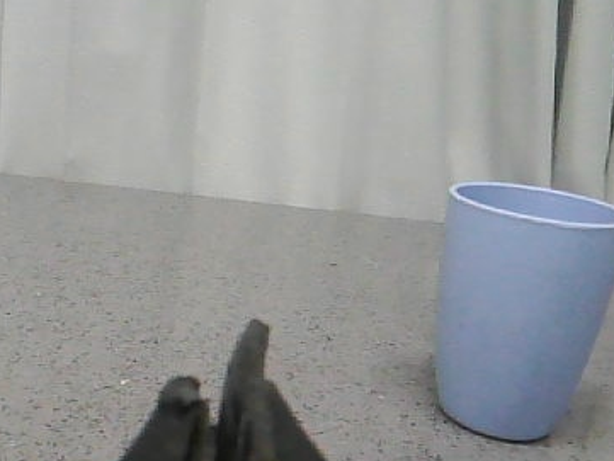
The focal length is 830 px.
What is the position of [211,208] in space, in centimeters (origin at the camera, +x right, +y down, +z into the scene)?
(-8.6, -2.0, 75.2)

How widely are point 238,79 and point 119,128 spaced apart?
12.0 cm

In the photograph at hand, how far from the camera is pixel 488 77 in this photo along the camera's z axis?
2.562ft

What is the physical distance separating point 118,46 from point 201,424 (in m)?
0.68

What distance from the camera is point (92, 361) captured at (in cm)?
40.5

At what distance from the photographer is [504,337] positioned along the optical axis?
36.9 centimetres

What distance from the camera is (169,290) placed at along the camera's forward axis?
524mm

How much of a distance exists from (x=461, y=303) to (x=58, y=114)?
502 millimetres

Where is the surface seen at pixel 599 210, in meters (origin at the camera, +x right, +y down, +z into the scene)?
(0.134, -0.009, 0.402)

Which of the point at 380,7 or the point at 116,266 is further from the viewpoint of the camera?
the point at 380,7

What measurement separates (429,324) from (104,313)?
202 mm

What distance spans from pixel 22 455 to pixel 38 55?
50.9 centimetres

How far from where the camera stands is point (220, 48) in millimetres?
754

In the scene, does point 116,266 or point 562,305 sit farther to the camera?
point 116,266

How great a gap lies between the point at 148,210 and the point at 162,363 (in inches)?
12.53

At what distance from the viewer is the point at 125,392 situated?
378 mm

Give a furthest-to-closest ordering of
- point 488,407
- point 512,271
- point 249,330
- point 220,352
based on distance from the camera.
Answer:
point 220,352 > point 488,407 > point 512,271 > point 249,330

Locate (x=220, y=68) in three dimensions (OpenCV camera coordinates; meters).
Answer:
(-0.079, -0.147, 0.760)

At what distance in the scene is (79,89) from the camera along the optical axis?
752 mm

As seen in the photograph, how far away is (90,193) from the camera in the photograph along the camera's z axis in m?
0.75

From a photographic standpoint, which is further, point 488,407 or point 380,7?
point 380,7

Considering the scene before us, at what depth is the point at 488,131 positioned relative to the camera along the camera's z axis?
2.611 feet

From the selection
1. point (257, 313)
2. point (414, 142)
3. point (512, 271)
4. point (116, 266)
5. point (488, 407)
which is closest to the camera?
point (512, 271)
